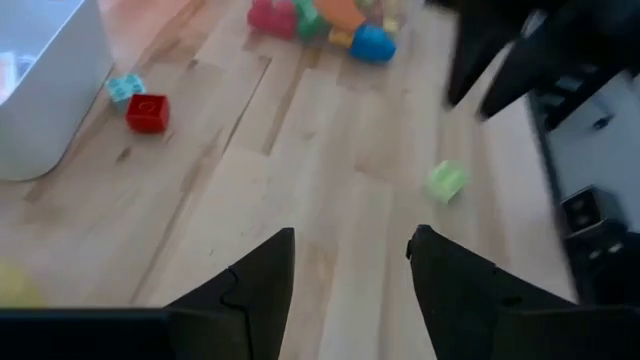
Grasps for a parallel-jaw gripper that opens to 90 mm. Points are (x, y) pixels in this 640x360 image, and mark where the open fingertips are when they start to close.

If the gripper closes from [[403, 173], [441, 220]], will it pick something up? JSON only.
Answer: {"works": false, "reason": "misses"}

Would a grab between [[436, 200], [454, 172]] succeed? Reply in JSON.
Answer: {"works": true}

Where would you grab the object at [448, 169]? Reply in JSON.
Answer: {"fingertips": [[425, 162], [463, 206]]}

